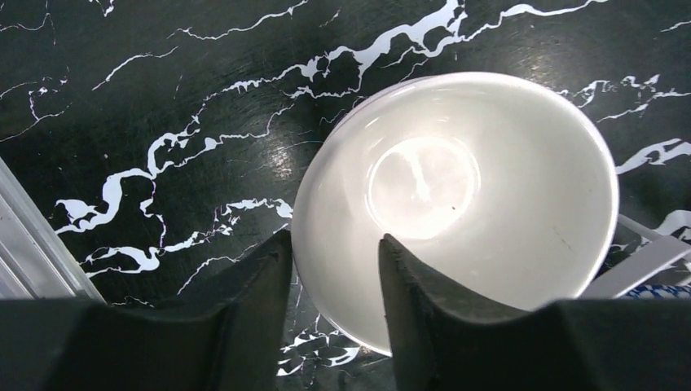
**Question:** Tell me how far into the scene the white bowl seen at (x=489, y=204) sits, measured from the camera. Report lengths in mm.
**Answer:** 168mm

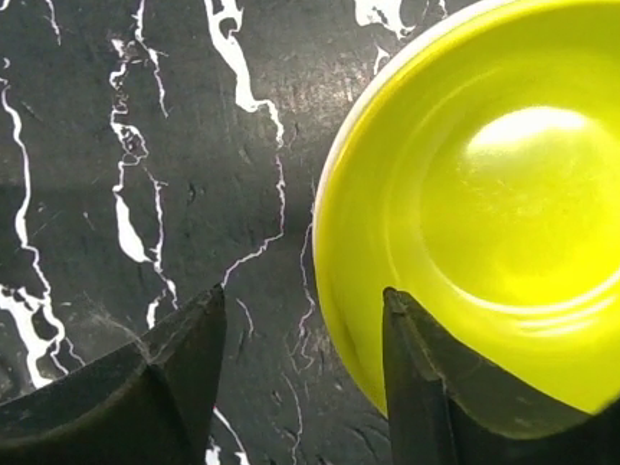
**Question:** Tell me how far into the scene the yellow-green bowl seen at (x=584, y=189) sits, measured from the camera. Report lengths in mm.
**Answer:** 178mm

